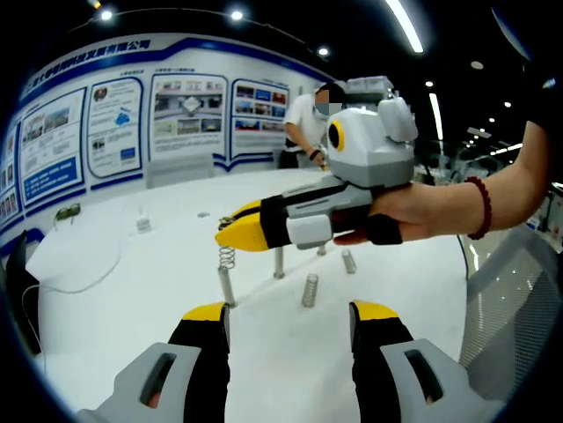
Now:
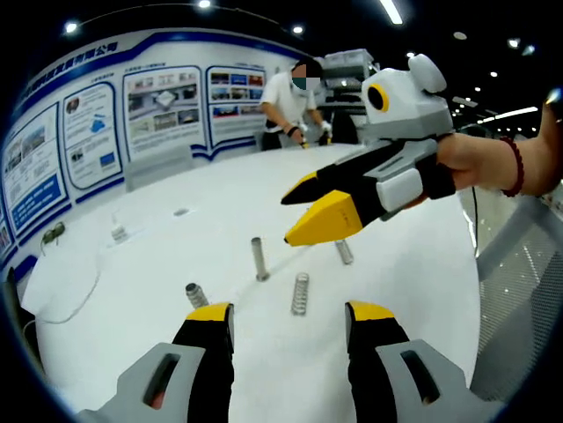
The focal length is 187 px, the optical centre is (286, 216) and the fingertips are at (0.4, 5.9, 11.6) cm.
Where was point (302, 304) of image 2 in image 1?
[312, 298]
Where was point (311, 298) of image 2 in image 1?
[319, 295]
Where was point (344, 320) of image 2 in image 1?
[348, 319]
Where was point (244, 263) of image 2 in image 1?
[265, 262]
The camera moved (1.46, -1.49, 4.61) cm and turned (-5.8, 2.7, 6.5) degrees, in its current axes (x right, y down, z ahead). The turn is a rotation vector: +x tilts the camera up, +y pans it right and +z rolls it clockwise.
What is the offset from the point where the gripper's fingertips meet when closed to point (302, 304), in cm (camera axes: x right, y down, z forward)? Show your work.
Same point in image 1: (312, 298)
Lens distortion: small
With the camera's turn undone = (312, 298) rotated by (5.8, -2.7, -6.5) degrees = (310, 273)
Shift in y = 273 − 304 = -31 px
Pixels from centre = 273 − 216 = 57 px
Depth = (focal length × move down − pixels from centre × move ahead) ÷ shift = (187 × (-1.49) − 57 × 4.61) ÷ (-31) = (-278.63 − 262.77) ÷ (-31) = -541.4 ÷ (-31) = 17.5 cm
Right of the camera ≈ 1.7 cm
Down from the camera ≈ 9.0 cm
Offset = (right, down, depth) − fingertips = (1.7, 9.0, 17.5) − (0.4, 5.9, 11.6) = (1.3, 3.1, 5.9) cm
Between the fingers? no
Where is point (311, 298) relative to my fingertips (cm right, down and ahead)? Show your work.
Same point in image 1: (319, 295)
Lens distortion: small
With the camera's turn undone = (319, 295) rotated by (5.8, -2.7, -6.5) degrees = (316, 270)
Shift in y = 270 − 298 = -28 px
Pixels from centre = 270 − 216 = 54 px
Depth = (focal length × move down − pixels from centre × move ahead) ÷ shift = (187 × (-1.49) − 54 × 4.61) ÷ (-28) = (-278.63 − 248.94) ÷ (-28) = -527.57 ÷ (-28) = 18.8 cm
Right of the camera ≈ 2.8 cm
Down from the camera ≈ 8.9 cm
Offset = (right, down, depth) − fingertips = (2.8, 8.9, 18.8) − (0.4, 5.9, 11.6) = (2.4, 3.0, 7.2) cm
Between the fingers? no
